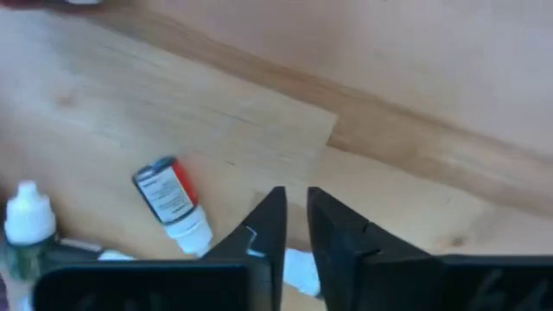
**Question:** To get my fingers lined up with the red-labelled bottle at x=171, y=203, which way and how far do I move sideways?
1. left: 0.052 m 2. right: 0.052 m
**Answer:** 1

